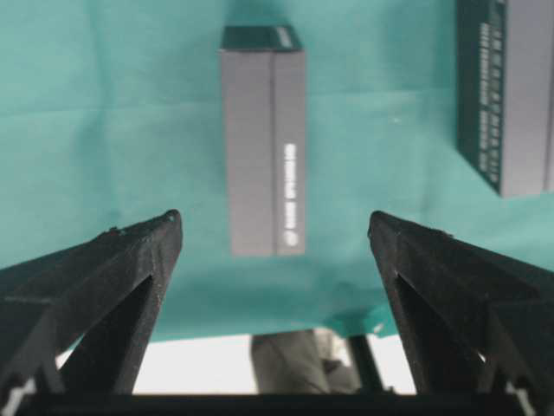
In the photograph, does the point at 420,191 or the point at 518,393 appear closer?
the point at 518,393

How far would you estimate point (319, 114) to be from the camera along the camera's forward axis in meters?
0.435

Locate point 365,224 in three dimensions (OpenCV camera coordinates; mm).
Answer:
(85, 18, 481)

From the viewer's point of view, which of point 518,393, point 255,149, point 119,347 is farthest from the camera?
point 255,149

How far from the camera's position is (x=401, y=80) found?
1.404ft

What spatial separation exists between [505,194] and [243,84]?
0.648 ft

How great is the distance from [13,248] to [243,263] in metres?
0.195

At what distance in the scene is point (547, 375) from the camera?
0.283ft

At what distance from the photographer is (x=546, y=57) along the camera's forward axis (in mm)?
342

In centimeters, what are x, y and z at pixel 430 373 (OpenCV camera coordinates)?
(3.7, 3.8, 12.4)

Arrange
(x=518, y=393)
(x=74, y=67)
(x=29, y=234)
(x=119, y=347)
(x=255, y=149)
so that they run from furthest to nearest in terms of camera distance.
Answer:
(x=29, y=234) > (x=74, y=67) > (x=255, y=149) > (x=119, y=347) > (x=518, y=393)

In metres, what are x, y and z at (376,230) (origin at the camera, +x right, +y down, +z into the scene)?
(0.031, 0.007, 0.156)

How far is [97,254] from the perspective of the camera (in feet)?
0.404

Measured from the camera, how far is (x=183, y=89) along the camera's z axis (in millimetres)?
417

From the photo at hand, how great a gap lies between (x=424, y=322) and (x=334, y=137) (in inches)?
12.67

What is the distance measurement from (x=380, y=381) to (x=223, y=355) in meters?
0.708

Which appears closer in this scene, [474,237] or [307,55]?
[307,55]

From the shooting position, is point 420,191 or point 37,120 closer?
point 37,120

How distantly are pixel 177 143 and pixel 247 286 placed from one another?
0.147 metres

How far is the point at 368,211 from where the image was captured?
47.6 cm

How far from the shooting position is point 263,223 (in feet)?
1.236

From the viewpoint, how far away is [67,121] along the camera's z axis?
0.420m

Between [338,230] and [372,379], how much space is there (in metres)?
0.126
